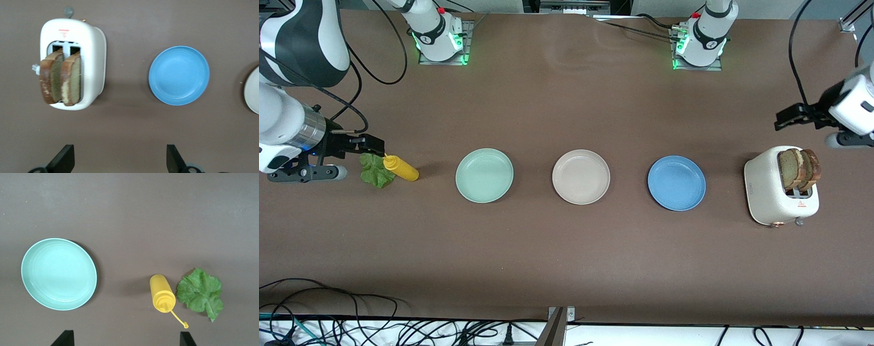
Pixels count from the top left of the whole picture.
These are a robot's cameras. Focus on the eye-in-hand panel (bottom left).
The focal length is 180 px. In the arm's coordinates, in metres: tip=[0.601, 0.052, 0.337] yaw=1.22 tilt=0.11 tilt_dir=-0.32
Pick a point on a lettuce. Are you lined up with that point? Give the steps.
Lettuce: pixel (201, 292)
Going straight down, the gripper lands at: (134, 264)
Error right in the picture ≈ 0.185 m
Error up in the picture ≈ -0.081 m
Picture right, in the arm's axes = (cos(yaw), sin(yaw)) = (cos(1.22), sin(1.22)) = (0.344, 0.939)
Picture up, in the arm's axes = (-sin(yaw), cos(yaw)) = (-0.939, 0.344)
Move = error right × picture right + error up × picture up = 0.185 × (0.344, 0.939) + (-0.081) × (-0.939, 0.344) = (0.140, 0.146) m
New position = tip + move = (0.601, 0.052) + (0.140, 0.146) = (0.741, 0.198) m
Length of the move = √(0.140² + 0.146²) = 0.202 m
Lined up (within 0.02 m)? 0.202 ≥ 0.02, so no
